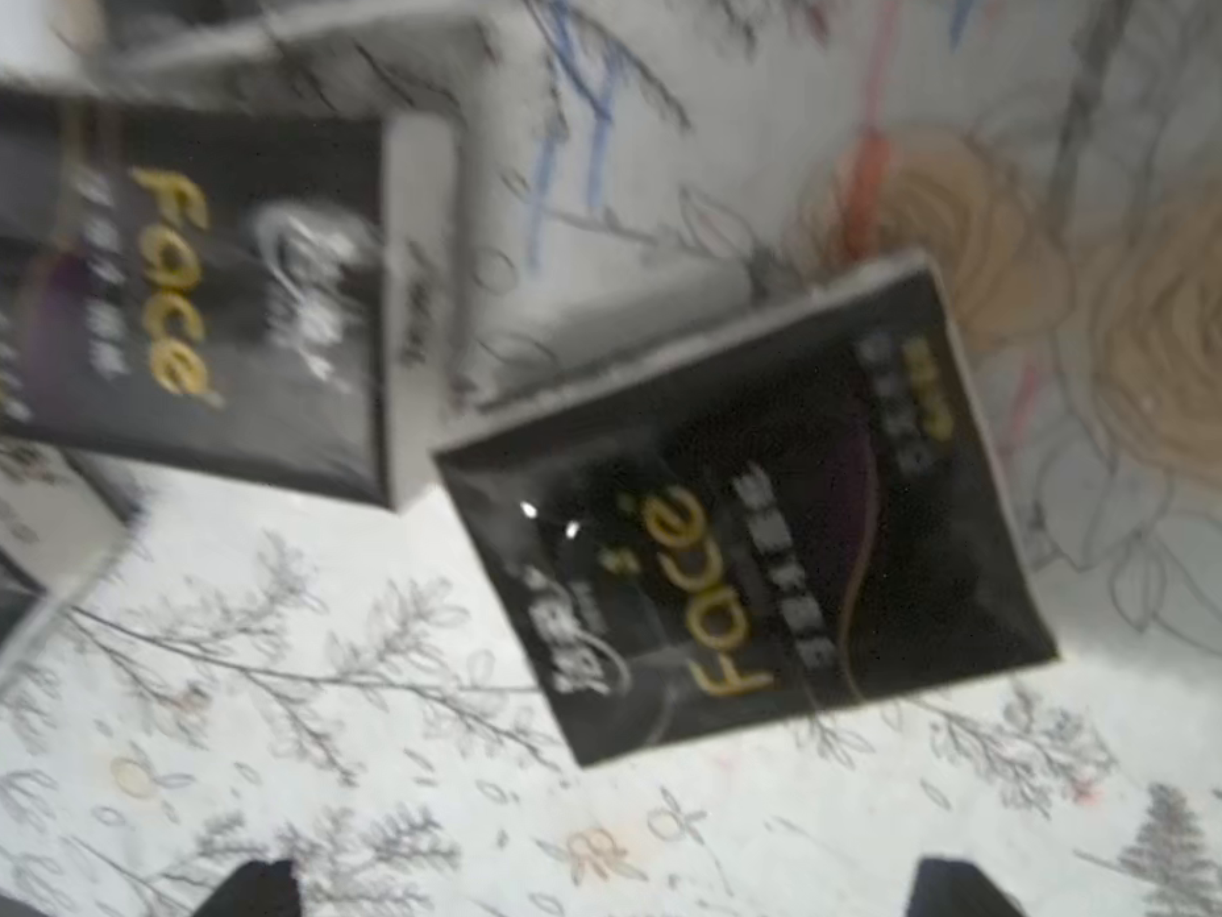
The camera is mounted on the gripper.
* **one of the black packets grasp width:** 6.1 centimeters
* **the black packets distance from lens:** 10.1 centimeters
